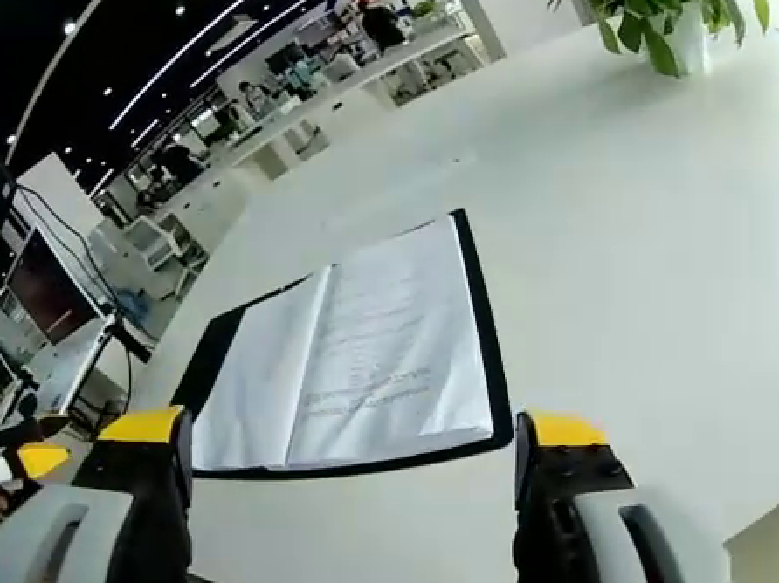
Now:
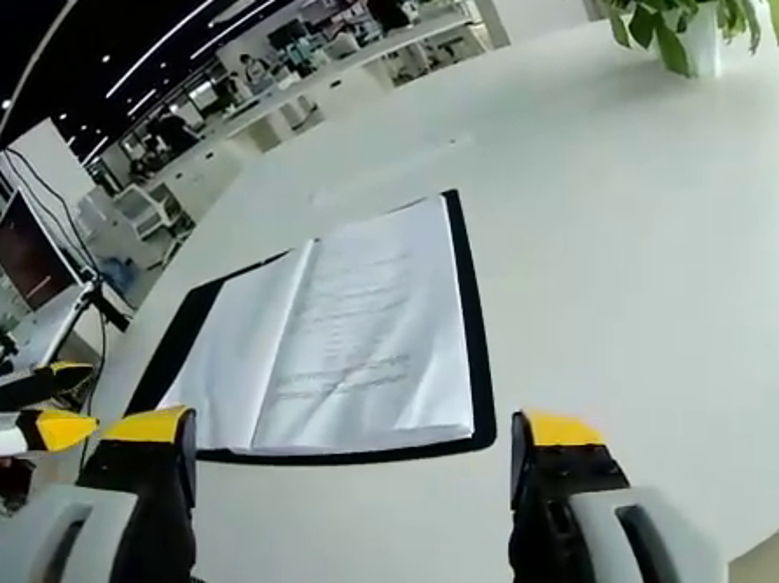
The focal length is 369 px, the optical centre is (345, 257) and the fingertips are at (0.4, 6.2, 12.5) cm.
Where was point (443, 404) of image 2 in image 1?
[464, 410]
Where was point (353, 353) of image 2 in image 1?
[377, 370]
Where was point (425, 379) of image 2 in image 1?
[445, 389]
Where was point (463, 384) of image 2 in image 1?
[481, 390]
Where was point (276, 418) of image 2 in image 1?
[308, 434]
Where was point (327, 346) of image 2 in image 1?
[352, 365]
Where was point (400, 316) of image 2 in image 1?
[418, 333]
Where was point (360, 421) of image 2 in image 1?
[388, 431]
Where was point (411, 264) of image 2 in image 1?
[425, 283]
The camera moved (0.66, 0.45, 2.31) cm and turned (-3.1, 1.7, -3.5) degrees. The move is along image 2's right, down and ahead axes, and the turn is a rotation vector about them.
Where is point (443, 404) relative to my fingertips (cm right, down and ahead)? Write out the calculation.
Same point in image 1: (464, 410)
Lens distortion: too large to triangulate
Estimated depth ≈ 22.3 cm
Right of the camera ≈ 6.5 cm
Down from the camera ≈ 9.7 cm
Offset = (right, down, depth) - fingertips = (6.5, 9.7, 22.3) - (0.4, 6.2, 12.5) = (6.1, 3.5, 9.8) cm
Would closing now pinch that exact spot? no
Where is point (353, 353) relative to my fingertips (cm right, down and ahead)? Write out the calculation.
Same point in image 1: (377, 370)
Lens distortion: small
Without the rotation = (377, 370) rotated by (3.1, -1.7, 3.5) degrees = (359, 350)
Shift in x = 359 - 353 = 6 px, too small to triangulate
Estimated depth ≈ 30.6 cm
Right of the camera = (x - centre x) · depth / focal length = (353 - 345) · 30.6 / 369 = 0.7 cm
Down from the camera = (y - centre y) · depth / focal length = (353 - 257) · 30.6 / 369 = 8.0 cm
Offset = (right, down, depth) - fingertips = (0.7, 8.0, 30.6) - (0.4, 6.2, 12.5) = (0.3, 1.8, 18.1) cm
Would closing now pinch that exact spot? no
